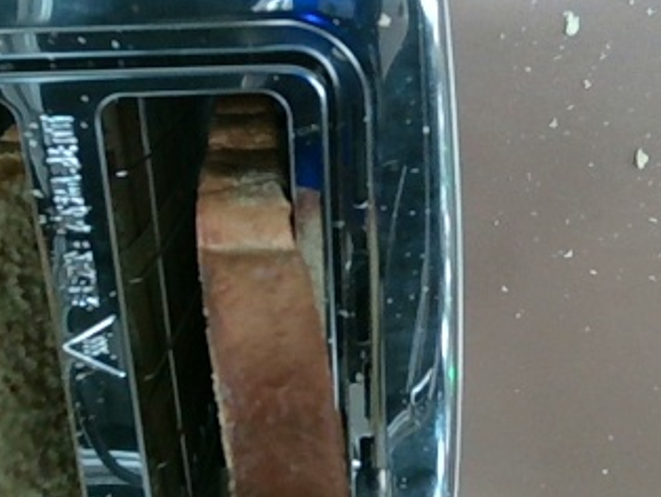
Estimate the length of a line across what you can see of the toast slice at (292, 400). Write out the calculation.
True span ~ 2.0 cm
Opposite edges: (220, 409), (335, 396)
Apparent span = sqrt((335 - 220)**2 + (409 - 396)**2) = 116 px
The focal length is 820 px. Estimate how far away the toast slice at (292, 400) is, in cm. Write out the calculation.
Depth = focal length * true span / apparent span = 820 * 2.0 / 116 = 14.1 cm
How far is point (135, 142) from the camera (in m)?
0.167
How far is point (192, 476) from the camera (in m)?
0.199
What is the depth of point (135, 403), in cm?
17.7
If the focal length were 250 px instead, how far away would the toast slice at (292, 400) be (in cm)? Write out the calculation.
Depth = focal length * true span / apparent span = 250 * 2.0 / 116 = 4.3 cm
